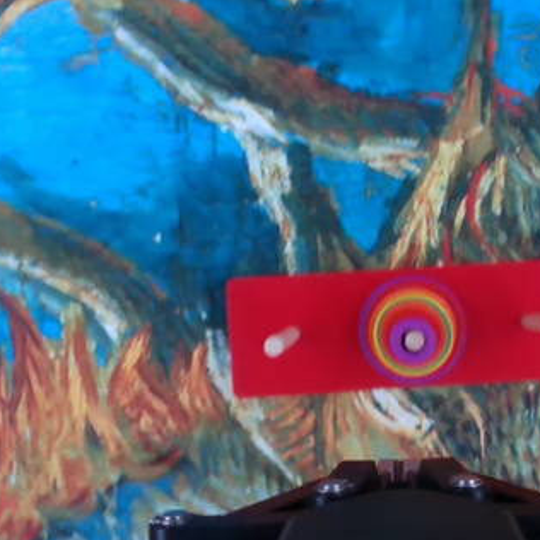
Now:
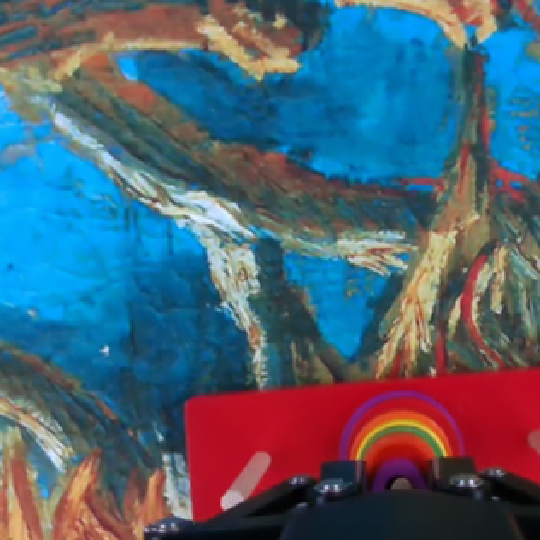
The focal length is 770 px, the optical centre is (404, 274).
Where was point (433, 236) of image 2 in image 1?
[442, 144]
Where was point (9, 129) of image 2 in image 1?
[77, 40]
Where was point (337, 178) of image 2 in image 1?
[360, 91]
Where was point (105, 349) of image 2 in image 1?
[157, 237]
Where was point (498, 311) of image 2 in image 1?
[497, 212]
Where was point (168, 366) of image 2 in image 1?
[211, 253]
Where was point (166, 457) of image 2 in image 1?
[209, 332]
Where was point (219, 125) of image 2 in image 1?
[258, 41]
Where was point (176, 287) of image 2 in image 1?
[219, 185]
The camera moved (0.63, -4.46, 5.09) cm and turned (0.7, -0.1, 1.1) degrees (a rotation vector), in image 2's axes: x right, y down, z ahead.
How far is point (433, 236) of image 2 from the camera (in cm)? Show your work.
Same point in image 1: (442, 144)
Lens distortion: small
Corrected for the turn = (442, 144) rotated by (-0.7, 0.1, -1.1) degrees = (441, 153)
Shift in y = 153 − 236 = -83 px
Pixels from centre = 153 − 274 = -121 px
Depth = (focal length × move down − pixels from centre × move ahead) / shift = (770 × (-4.46) − (-121) × 5.09) / (-83) = (-3434.2 − (-615.89)) / (-83) = -2818.31 / (-83) = 34.0 cm
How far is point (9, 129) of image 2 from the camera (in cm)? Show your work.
Same point in image 1: (77, 40)
Lens distortion: small
Corrected for the turn = (77, 40) rotated by (-0.7, 0.1, -1.1) degrees = (75, 57)
Shift in y = 57 − 129 = -72 px
Pixels from centre = 57 − 274 = -217 px
Depth = (focal length × move down − pixels from centre × move ahead) / shift = (770 × (-4.46) − (-217) × 5.09) / (-72) = (-3434.2 − (-1104.53)) / (-72) = -2329.67 / (-72) = 32.4 cm
